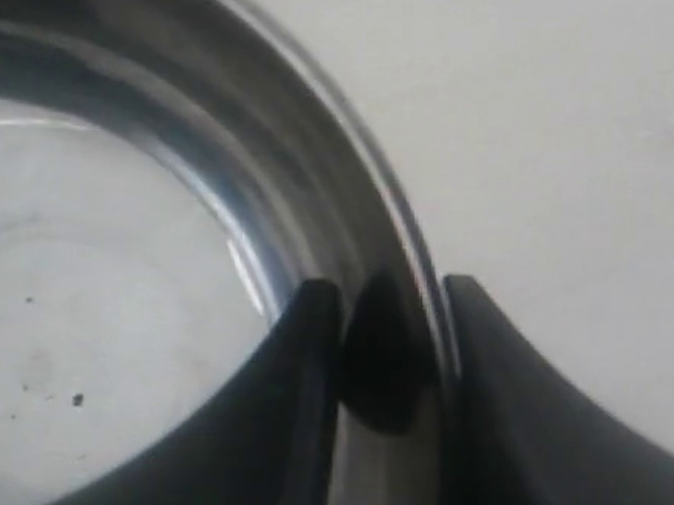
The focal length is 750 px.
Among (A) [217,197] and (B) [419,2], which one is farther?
(B) [419,2]

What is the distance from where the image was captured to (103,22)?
0.135m

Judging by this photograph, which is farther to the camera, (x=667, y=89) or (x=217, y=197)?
(x=667, y=89)

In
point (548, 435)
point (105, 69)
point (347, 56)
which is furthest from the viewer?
point (347, 56)

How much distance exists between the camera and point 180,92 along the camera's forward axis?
0.468 feet

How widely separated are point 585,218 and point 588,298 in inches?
0.74

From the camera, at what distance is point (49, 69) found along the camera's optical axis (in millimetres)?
146

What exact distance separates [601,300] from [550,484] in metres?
0.121

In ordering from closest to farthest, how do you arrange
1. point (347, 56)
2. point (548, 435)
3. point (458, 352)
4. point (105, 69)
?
point (548, 435)
point (458, 352)
point (105, 69)
point (347, 56)

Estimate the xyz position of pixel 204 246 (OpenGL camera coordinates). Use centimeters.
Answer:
(-2.7, 0.1, -15.5)

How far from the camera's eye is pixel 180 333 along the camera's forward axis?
15.7cm

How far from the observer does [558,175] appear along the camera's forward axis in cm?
17.6

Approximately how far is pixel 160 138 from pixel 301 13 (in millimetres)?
48

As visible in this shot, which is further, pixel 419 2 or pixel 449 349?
pixel 419 2

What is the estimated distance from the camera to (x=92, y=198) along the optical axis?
155 mm

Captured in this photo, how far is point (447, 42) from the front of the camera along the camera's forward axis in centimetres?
17.6

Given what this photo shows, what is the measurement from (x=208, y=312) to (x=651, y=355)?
102 mm

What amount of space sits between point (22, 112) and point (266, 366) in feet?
0.292

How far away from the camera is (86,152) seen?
0.506 feet

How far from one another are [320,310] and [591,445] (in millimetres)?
48

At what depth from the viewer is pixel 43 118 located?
0.153 metres

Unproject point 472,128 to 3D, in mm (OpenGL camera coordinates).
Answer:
(32, 29, -175)

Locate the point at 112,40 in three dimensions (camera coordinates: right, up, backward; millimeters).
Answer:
(-40, 38, -138)
